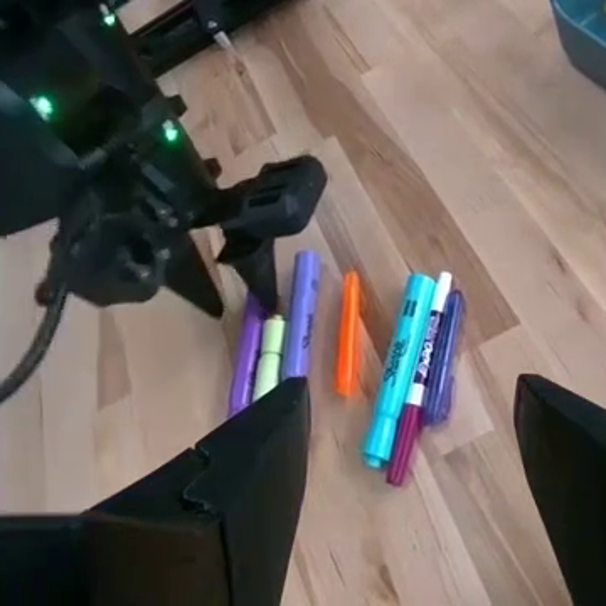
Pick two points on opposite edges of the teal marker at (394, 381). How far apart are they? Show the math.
Real size ~ 12.2 cm
Endpoints: (372, 466), (423, 275)
Size in pixels = sqrt((423 - 372)**2 + (466 - 275)**2) = 198 px
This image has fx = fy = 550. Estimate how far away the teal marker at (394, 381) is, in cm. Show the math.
Distance from the camera = focal length * real size / size in pixels = 550 * 12.2 / 198 = 33.9 cm
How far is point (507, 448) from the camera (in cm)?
30.3
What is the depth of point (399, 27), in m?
0.496
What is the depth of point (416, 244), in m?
0.384
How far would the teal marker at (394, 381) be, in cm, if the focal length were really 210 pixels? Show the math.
Distance from the camera = focal length * real size / size in pixels = 210 * 12.2 / 198 = 12.9 cm
